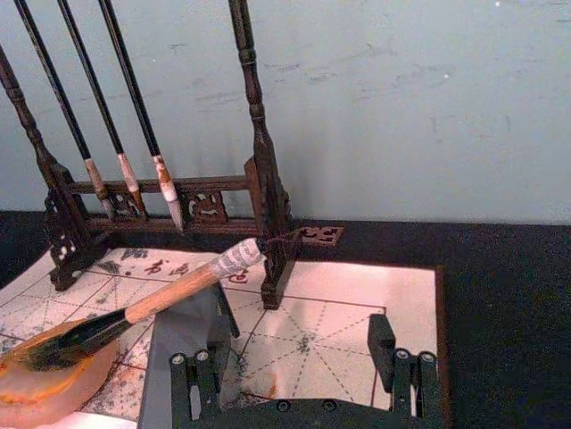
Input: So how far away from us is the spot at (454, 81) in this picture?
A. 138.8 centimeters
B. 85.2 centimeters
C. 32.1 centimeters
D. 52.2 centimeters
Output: C
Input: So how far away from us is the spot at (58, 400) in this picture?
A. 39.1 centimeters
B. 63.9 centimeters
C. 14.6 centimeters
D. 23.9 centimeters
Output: D
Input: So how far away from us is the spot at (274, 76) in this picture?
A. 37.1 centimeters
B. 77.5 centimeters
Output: A
